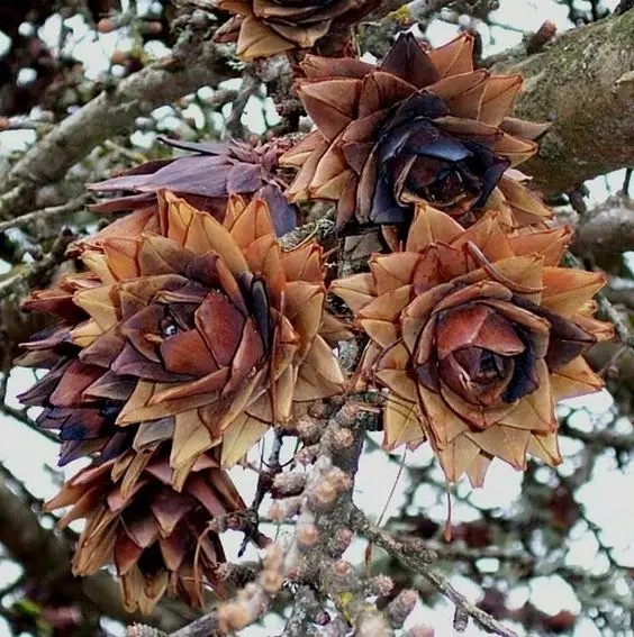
Prompt: Are the camera and the cluster of cones at (263, 319) more than 0.2 m apart?
Response: yes

Prompt: The rosette-shaped cone at (184, 338): less than 0.24 m from camera?
Response: no

Prompt: What distance separates the spot at (535, 287) from the camera? Tell me briefly.
Response: Somewhere near 0.31 m.

Prompt: Distance from camera to the spot at (123, 343): does it exceed 0.16 m?
Response: yes

Prompt: Say the depth of the spot at (71, 497). Answer in a sentence.
Response: The spot at (71, 497) sits about 0.36 m away.

Prompt: How far does the camera sit from the spot at (93, 493)? Answer in a sentence.
Response: I'd estimate 0.36 m.

Prompt: Straight-line distance, the spot at (123, 343) to the spot at (535, 287)? Tell me briefly.
Response: Straight line: 0.08 m.

